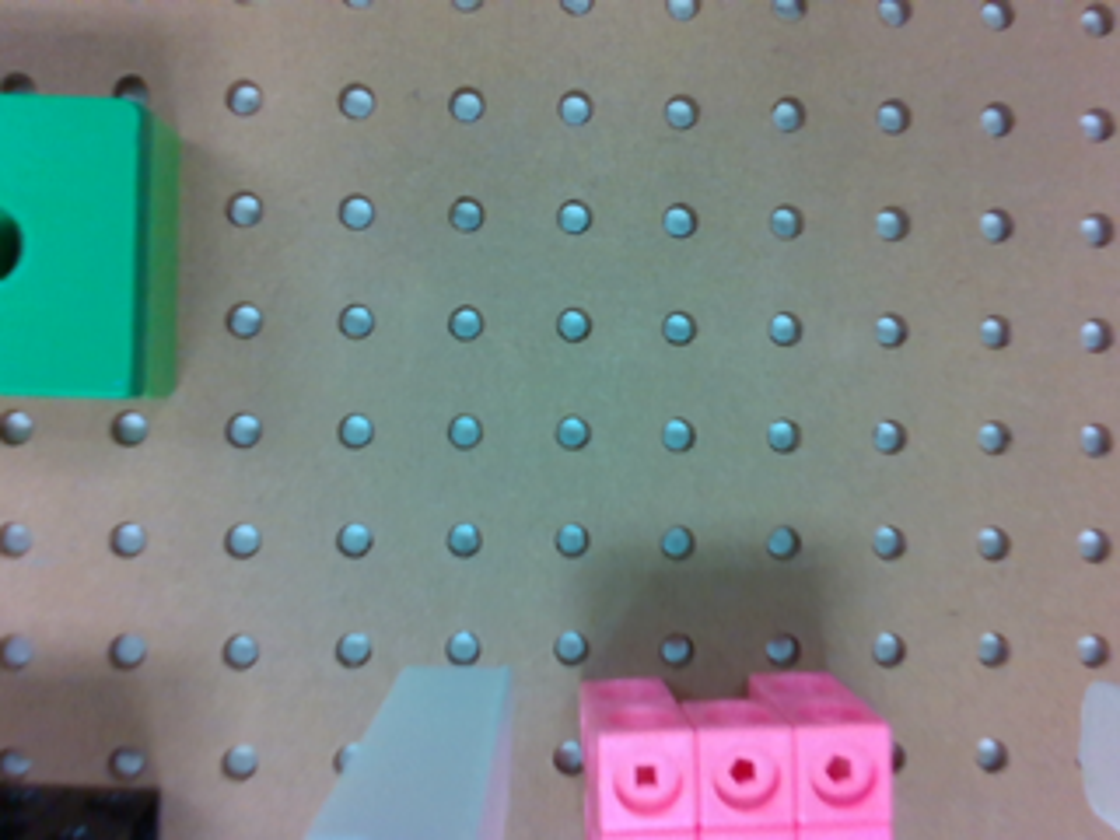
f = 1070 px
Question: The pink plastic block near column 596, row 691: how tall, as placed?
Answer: I'd say 1.9 cm.

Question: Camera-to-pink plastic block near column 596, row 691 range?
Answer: 24.3 cm.

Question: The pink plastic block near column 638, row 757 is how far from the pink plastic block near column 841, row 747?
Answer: Around 4.1 cm, point to point.

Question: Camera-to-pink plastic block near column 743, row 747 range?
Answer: That's 21.4 cm.

